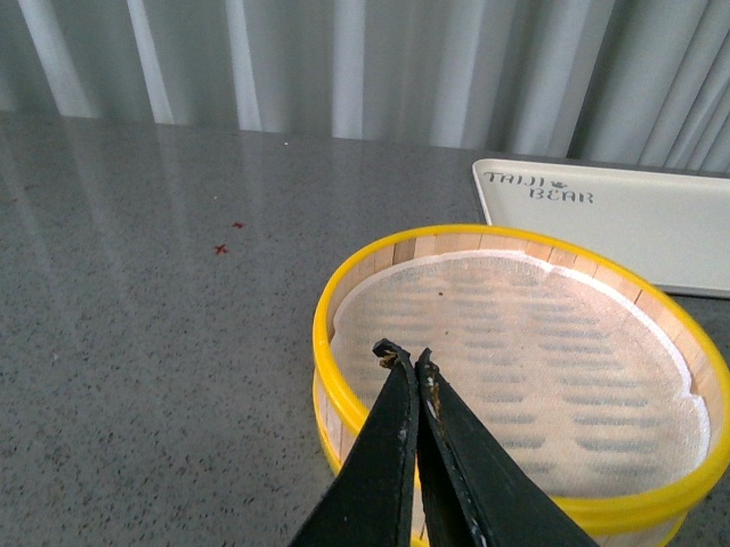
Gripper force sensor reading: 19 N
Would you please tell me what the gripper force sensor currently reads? 19 N
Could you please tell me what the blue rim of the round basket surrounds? The round basket's rim is actually yellow rather than blue, and it surrounds a pale, ridged liner.
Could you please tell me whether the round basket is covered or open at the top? Open at the top
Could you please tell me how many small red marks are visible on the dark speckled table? There are two small red marks on the table.
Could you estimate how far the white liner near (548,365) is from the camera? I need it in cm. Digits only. 28.1
